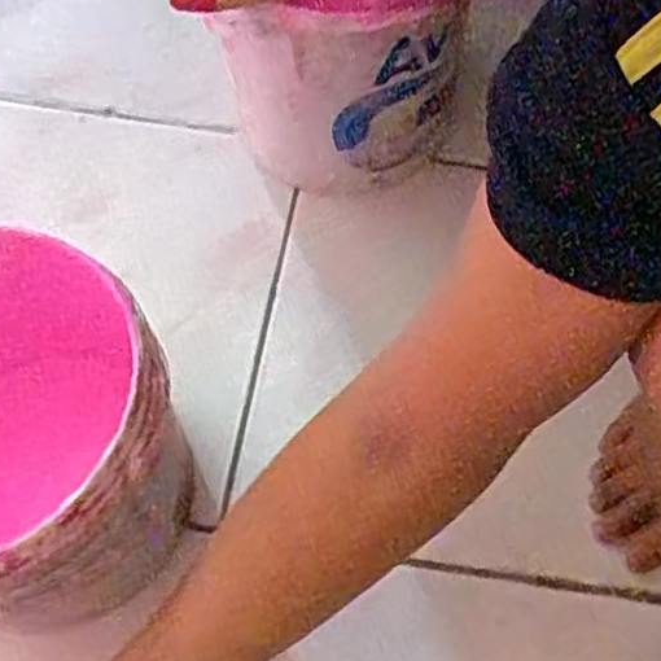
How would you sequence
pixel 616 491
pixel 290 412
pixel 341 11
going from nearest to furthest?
pixel 341 11 < pixel 616 491 < pixel 290 412

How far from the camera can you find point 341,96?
572 mm

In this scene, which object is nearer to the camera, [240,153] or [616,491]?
[616,491]

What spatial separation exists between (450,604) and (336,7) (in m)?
0.37

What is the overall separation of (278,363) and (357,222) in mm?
120

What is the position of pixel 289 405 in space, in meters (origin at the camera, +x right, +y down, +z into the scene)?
(-0.028, 0.051, 0.627)

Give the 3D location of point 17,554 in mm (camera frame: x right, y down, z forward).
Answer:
(-131, 93, 391)

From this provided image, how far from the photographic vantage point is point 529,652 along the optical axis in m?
0.55

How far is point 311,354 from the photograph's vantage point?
0.63 metres

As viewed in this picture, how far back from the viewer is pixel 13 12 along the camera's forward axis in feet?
2.48

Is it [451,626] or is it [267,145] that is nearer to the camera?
[451,626]

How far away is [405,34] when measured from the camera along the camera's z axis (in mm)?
529

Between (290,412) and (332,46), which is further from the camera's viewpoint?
(290,412)

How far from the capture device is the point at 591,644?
551 millimetres

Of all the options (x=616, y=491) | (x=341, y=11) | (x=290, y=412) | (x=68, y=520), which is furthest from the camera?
(x=290, y=412)

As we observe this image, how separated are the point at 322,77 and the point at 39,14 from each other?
1.152 ft

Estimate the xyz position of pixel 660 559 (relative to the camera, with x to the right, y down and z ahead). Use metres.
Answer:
(0.208, 0.144, 0.560)

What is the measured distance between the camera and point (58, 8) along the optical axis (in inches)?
30.48

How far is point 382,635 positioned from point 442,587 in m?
0.05

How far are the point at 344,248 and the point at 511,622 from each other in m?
0.28

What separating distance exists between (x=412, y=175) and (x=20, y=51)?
378mm

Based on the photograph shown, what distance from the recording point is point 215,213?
70.1cm

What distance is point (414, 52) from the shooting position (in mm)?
548
